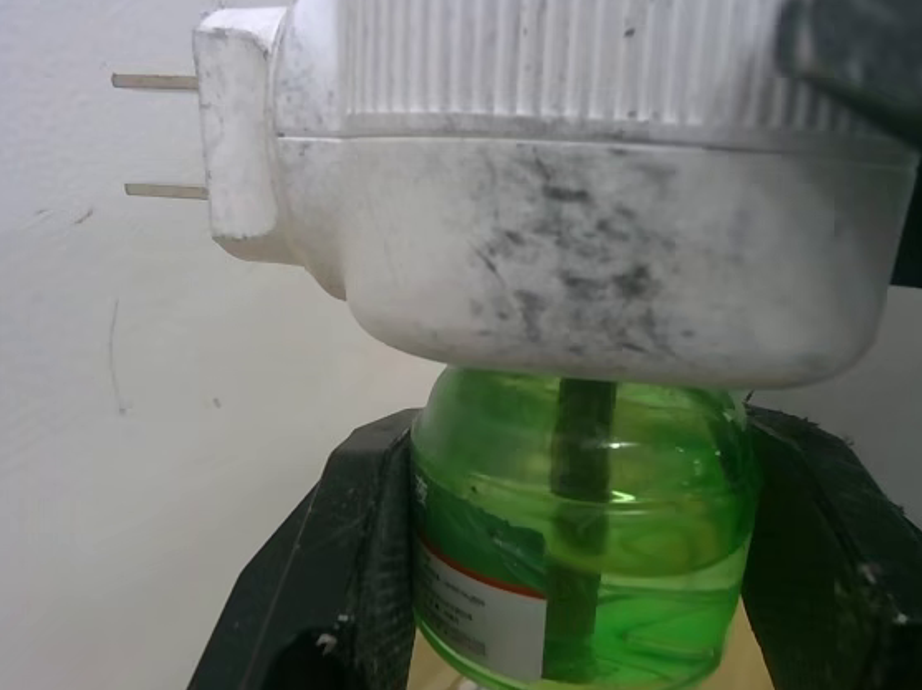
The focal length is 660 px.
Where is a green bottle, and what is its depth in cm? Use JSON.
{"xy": [583, 525], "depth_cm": 6.6}
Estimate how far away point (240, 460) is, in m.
0.22
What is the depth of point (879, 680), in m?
0.06
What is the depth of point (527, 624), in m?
0.07
